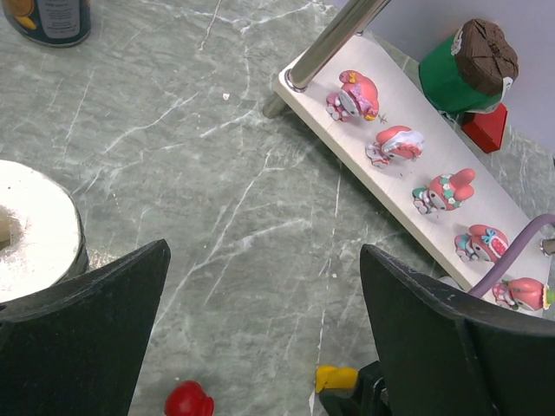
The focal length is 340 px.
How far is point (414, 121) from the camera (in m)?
0.473
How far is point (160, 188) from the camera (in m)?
0.350
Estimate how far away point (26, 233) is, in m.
0.200
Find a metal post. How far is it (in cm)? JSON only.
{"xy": [357, 13], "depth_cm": 29.0}
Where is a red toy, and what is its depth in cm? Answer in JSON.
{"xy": [187, 400], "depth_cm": 26.5}
